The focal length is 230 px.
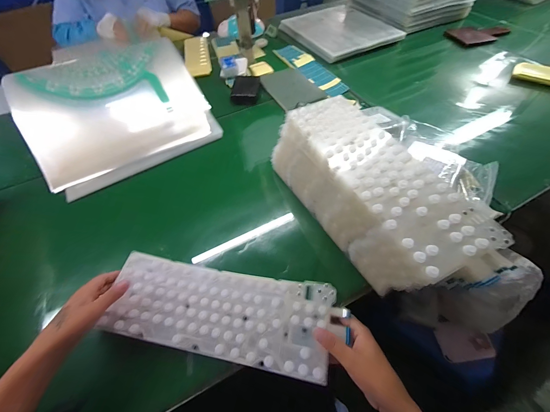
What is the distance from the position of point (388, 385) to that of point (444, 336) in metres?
0.440

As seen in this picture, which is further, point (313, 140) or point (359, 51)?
point (359, 51)

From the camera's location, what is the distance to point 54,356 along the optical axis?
0.918 ft

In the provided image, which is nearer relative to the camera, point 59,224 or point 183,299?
point 183,299

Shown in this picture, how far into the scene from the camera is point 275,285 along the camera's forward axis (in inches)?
14.53

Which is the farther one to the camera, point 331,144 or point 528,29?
point 528,29

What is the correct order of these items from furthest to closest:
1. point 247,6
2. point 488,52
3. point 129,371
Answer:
point 488,52 > point 247,6 > point 129,371

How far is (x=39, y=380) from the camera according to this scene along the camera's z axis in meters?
0.269

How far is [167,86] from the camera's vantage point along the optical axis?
63.1cm

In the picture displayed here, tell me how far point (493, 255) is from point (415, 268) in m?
0.093

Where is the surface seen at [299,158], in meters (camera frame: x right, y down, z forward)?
(0.047, -0.090, 0.445)

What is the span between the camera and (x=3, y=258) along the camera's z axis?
50.4cm

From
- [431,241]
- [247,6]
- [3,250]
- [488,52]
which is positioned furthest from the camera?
[488,52]

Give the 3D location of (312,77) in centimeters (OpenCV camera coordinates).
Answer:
(12.6, -43.3, 78.7)

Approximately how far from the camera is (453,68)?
3.629 ft

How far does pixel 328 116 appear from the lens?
41.8 cm

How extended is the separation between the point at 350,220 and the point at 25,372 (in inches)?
17.48

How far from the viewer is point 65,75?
1.924 feet

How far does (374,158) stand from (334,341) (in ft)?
0.871

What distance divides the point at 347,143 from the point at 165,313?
0.392 m

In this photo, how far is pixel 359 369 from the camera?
276 millimetres

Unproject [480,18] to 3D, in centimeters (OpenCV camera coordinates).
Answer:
(88.7, -81.1, 100.9)

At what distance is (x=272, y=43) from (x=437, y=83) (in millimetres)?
864
